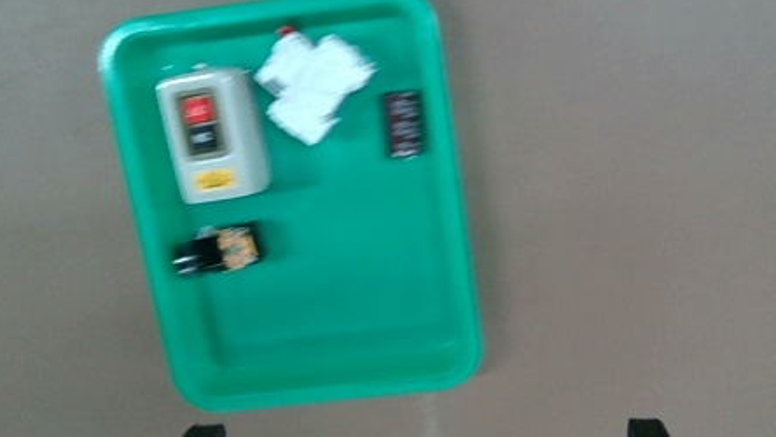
Let's figure out how wide the green tray is. (in inches) No need to be exact. Tell me briefly.
Answer:
Somewhere near 10 inches.
Range to the green tray in inches? No need to be exact. Tell me briefly.
Answer:
About 23 inches from the camera.
